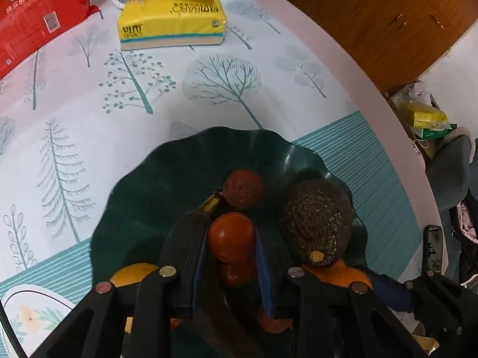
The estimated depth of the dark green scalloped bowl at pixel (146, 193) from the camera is 0.153 metres.
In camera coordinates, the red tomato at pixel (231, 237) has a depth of 0.105 metres.
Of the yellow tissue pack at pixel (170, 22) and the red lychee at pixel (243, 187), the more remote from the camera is the yellow tissue pack.
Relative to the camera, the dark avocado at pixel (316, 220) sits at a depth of 0.127 metres.
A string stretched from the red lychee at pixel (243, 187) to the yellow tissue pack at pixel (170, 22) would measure 0.206 metres.
